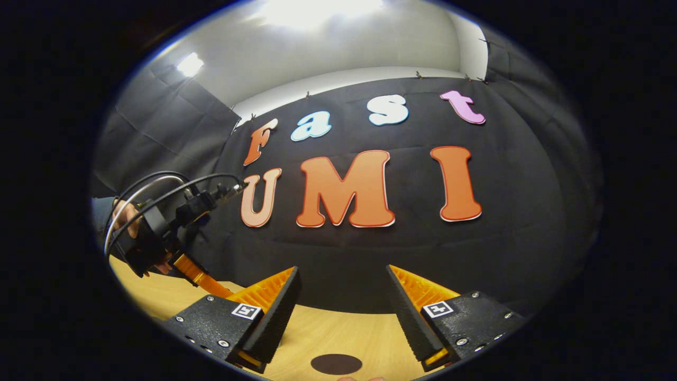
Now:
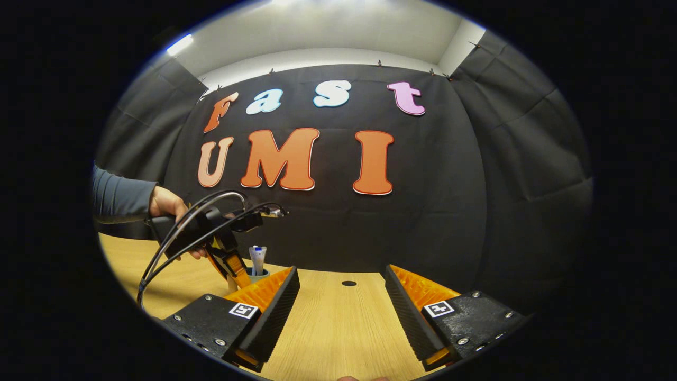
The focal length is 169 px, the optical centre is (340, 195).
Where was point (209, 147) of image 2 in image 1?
[252, 181]
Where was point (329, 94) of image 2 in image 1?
[385, 111]
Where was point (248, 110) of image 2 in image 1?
[294, 136]
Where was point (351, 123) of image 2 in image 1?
[421, 139]
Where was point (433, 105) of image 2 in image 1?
[488, 111]
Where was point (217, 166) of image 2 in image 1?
[264, 203]
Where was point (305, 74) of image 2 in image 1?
[349, 93]
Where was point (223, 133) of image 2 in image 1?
[267, 165]
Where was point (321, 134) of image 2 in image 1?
[392, 155]
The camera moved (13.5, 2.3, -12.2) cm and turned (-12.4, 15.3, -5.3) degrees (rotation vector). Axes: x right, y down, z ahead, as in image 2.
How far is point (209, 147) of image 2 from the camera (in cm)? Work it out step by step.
Same point in image 1: (252, 181)
Lens distortion: too large to triangulate
Depth by eye: about 77.4 cm
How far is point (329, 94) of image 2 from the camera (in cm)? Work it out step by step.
Same point in image 1: (385, 111)
Lens distortion: too large to triangulate
Depth by eye: about 71.9 cm
